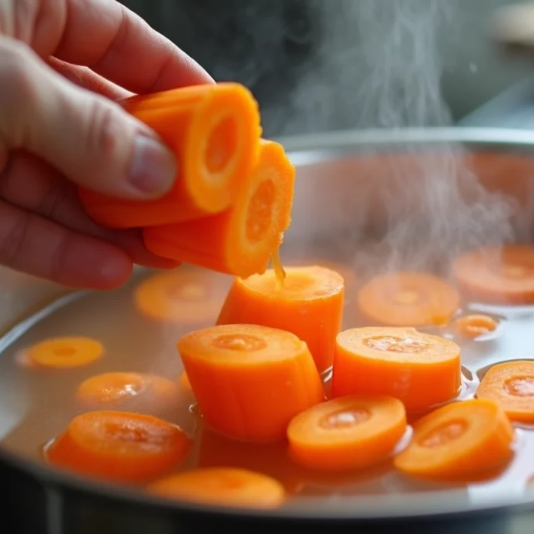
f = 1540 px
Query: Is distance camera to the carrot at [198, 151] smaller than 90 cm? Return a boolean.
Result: True
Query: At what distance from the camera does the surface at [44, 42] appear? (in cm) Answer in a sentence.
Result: Looking through the camera, the surface at [44, 42] is about 41.6 cm away.
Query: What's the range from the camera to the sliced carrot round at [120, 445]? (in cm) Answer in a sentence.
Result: In this image, the depth of the sliced carrot round at [120, 445] is roughly 38.2 cm.
